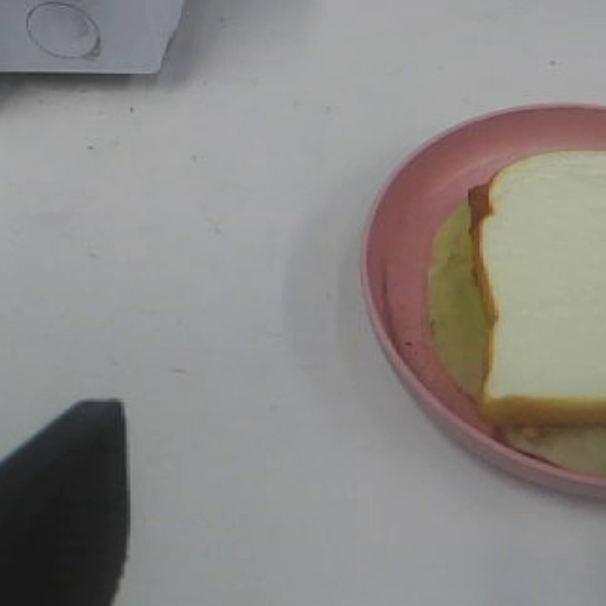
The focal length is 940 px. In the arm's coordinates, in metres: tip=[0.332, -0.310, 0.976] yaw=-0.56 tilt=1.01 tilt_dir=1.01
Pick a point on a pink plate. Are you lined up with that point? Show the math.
Pink plate: pixel (406, 210)
Spot straight below the gripper: below the picture
Gap right in the picture ≈ 0.018 m
Gap up in the picture ≈ 0.230 m
Picture right, in the arm's axes = (cos(yaw), sin(yaw)) = (cos(-0.56), sin(-0.56)) = (0.847, -0.531)
Picture up, in the arm's axes = (-sin(yaw), cos(yaw)) = (0.531, 0.847)
Move = gap right × picture right + gap up × picture up = 0.018 × (0.847, -0.531) + 0.230 × (0.531, 0.847) = (0.137, 0.185) m
Goal = tip + move = (0.332, -0.310) + (0.137, 0.185) = (0.469, -0.125) m
Length of the move = √(0.137² + 0.185²) = 0.230 m
Lined up (within 0.02 m)? 0.230 ≥ 0.02, so no
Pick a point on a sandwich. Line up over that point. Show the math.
Sandwich: pixel (603, 282)
Spot straight below the gripper: below the picture
Gap right in the picture ≈ 0.094 m
Gap up in the picture ≈ 0.163 m
Picture right, in the arm's axes = (cos(yaw), sin(yaw)) = (cos(-0.56), sin(-0.56)) = (0.847, -0.531)
Picture up, in the arm's axes = (-sin(yaw), cos(yaw)) = (0.531, 0.847)
Move = gap right × picture right + gap up × picture up = 0.094 × (0.847, -0.531) + 0.163 × (0.531, 0.847) = (0.166, 0.088) m
Goal = tip + move = (0.332, -0.310) + (0.166, 0.088) = (0.498, -0.222) m
Length of the move = √(0.166² + 0.088²) = 0.188 m
Lined up before the move (within 0.02 m)? 0.188 ≥ 0.02, so no
